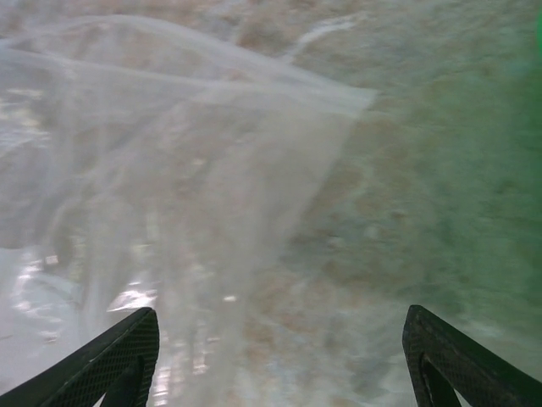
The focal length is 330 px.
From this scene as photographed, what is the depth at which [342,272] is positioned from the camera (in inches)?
5.66

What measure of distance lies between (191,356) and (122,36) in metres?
0.18

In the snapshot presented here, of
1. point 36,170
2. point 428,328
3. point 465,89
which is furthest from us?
point 36,170

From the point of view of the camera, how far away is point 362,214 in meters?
0.14

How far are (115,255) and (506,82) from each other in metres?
0.20

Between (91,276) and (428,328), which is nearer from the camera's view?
(428,328)

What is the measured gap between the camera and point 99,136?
18.6 cm

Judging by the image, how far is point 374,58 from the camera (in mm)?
153

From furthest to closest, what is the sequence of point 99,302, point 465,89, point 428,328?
point 99,302, point 465,89, point 428,328

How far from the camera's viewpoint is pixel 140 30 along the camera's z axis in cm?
19.0

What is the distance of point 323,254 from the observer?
147mm

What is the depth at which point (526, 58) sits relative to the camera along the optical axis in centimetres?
13.7

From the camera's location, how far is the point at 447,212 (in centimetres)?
13.6

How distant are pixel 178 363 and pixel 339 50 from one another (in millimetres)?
168

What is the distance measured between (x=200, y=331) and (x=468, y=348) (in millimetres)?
121

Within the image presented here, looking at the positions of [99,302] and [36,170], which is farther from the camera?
[36,170]

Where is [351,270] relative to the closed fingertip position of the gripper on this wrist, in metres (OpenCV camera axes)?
(0.031, -0.006, 0.048)

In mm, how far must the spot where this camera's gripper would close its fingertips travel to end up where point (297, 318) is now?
54

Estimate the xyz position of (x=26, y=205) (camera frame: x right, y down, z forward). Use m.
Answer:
(-0.146, 0.001, 0.193)

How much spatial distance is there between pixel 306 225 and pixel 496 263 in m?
0.08

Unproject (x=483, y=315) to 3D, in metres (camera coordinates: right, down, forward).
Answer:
(0.082, 0.044, 0.128)

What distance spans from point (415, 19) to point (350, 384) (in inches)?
6.46

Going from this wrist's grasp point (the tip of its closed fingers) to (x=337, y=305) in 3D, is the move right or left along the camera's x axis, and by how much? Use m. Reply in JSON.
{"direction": "right", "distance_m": 0.025}

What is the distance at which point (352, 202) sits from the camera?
0.15 meters

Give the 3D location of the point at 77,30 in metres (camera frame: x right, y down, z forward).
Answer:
(-0.121, -0.106, 0.202)

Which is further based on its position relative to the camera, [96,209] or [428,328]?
[96,209]

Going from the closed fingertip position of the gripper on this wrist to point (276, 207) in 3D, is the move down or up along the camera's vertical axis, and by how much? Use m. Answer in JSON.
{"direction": "up", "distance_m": 0.033}
